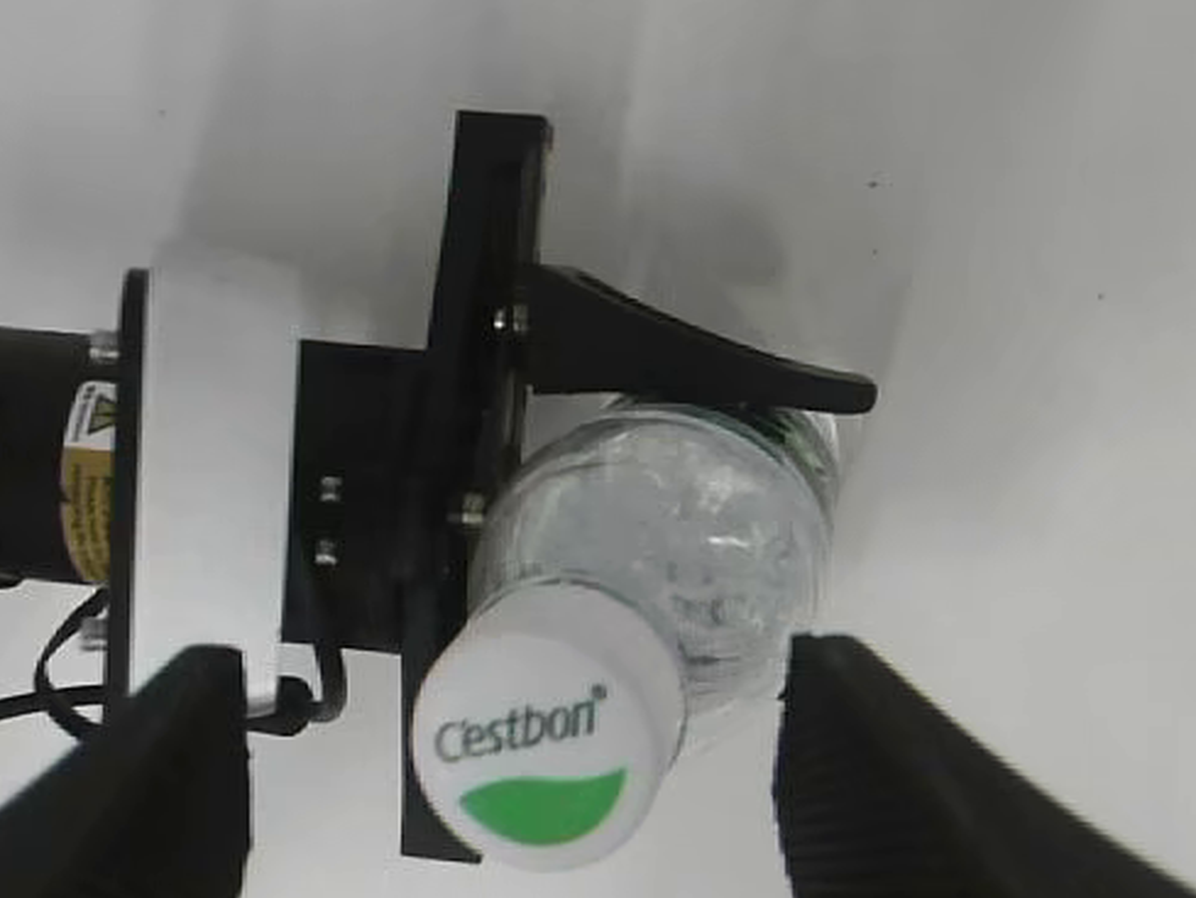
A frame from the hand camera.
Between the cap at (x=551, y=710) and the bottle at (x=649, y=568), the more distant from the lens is the bottle.
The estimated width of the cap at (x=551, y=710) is 3 cm.
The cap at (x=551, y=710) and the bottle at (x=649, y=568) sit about 5 cm from each other.
